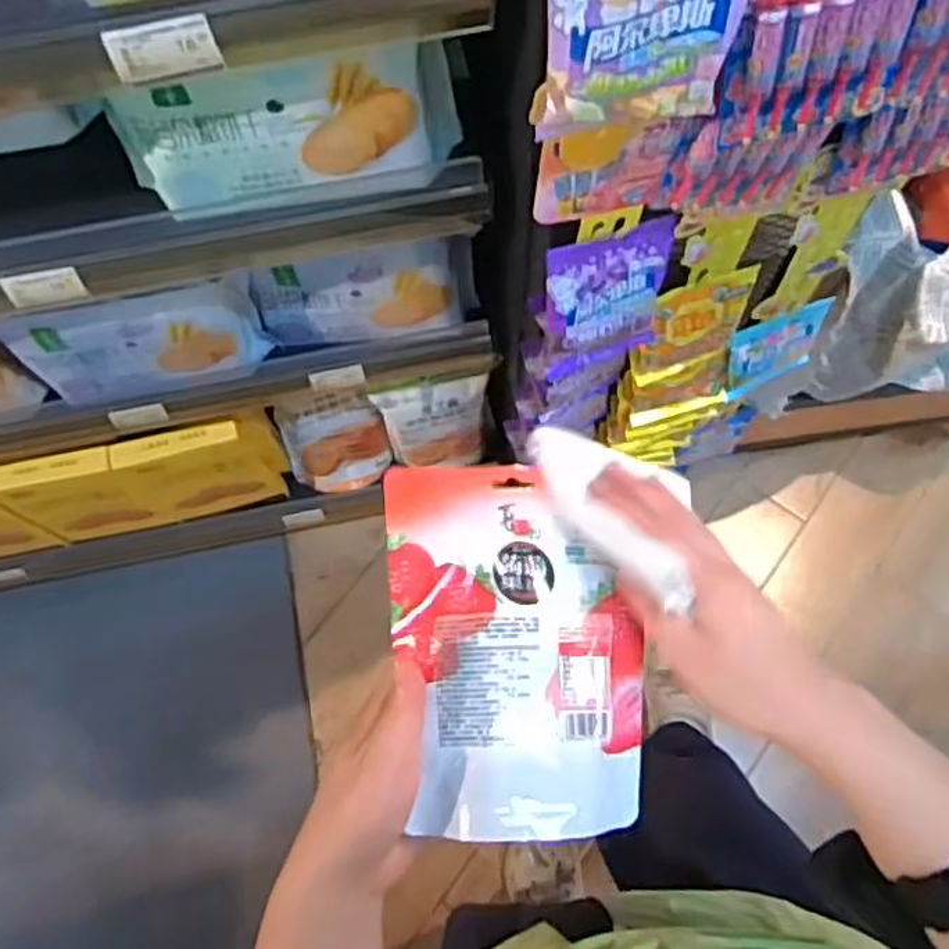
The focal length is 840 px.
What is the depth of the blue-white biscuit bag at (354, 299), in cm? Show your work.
Opposite edges: (258, 313), (456, 279)
Real size ≈ 22.9 cm
Size in the image = √((456 − 258)² + (313 − 279)²) = 201 px
Depth = focal length × real size / size in the image = 840 × 22.9 / 201 = 95.7 cm
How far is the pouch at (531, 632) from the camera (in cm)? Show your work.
Opposite edges: (507, 466), (529, 844)
Real size ≈ 19.4 cm
Size in the image = √((529 − 507)² + (844 − 466)²) = 379 px
Depth = focal length × real size / size in the image = 840 × 19.4 / 379 = 43.0 cm
